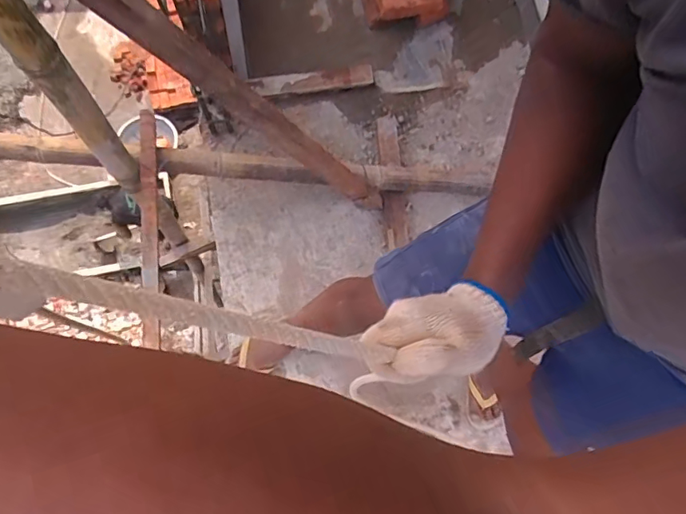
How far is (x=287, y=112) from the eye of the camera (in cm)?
147.4

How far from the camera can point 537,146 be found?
0.449 m

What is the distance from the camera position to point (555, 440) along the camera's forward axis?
70.0cm

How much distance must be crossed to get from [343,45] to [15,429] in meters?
1.574

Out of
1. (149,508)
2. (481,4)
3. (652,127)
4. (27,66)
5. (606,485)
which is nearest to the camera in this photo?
(149,508)

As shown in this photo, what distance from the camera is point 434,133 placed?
1.520 metres

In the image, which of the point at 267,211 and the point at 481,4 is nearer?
the point at 267,211

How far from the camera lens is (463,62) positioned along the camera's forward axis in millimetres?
1518

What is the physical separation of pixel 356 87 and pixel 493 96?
39.7cm

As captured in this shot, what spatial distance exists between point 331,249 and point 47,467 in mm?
1325

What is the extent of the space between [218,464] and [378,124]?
1.445 meters

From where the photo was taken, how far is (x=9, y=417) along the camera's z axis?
8.1 cm

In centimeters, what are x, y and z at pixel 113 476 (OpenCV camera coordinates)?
(-3.9, 3.7, 8.3)

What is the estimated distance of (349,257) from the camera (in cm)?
140.3

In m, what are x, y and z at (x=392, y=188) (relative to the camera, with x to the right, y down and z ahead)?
(0.132, -0.184, 1.384)

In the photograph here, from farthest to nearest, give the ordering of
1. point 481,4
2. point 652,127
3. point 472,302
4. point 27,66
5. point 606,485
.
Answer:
1. point 481,4
2. point 27,66
3. point 472,302
4. point 652,127
5. point 606,485

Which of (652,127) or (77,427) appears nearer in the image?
(77,427)

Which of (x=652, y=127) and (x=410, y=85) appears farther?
(x=410, y=85)

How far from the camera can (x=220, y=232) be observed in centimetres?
139.6

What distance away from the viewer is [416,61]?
1.544m

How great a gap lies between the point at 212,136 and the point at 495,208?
1.162 meters

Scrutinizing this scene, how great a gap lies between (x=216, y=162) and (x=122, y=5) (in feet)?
2.001

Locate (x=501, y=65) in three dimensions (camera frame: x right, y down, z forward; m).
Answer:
(0.456, -0.556, 1.516)
